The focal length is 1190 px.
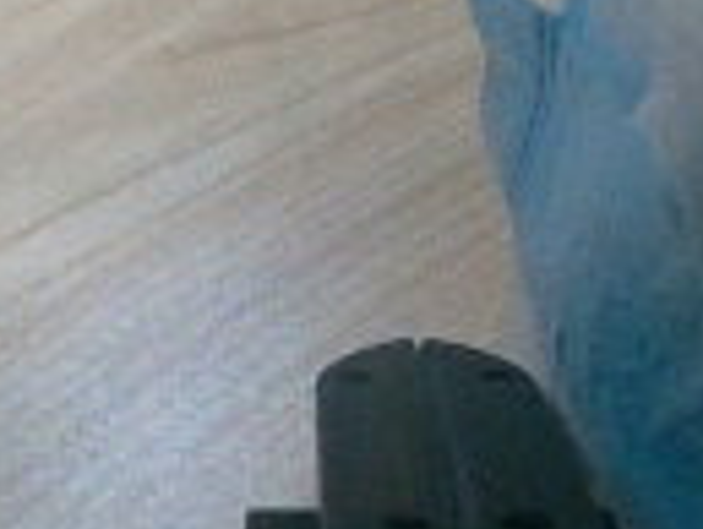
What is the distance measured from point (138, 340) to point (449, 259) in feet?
0.142

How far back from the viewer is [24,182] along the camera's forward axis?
14.8 cm

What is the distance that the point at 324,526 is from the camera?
0.081 metres

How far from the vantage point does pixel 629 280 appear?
0.404 feet

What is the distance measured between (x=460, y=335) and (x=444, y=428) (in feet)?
0.181

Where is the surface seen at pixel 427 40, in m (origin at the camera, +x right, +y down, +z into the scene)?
(0.011, -0.033, 0.185)

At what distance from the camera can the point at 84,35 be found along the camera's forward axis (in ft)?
0.550

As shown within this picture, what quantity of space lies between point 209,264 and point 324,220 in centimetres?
1.7

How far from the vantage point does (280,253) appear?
0.491 ft

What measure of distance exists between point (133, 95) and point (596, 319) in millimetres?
72

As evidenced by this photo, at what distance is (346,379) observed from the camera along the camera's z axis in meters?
0.104

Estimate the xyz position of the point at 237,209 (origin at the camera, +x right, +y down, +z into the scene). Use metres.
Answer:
(-0.015, -0.007, 0.153)

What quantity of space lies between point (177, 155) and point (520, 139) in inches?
1.90

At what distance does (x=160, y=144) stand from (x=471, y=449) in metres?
0.081

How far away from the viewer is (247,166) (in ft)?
0.520

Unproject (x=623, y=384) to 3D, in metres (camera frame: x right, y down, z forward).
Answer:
(0.028, 0.012, 0.121)

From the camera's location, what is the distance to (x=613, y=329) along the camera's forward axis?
0.124 m

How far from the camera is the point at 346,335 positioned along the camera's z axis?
144 mm
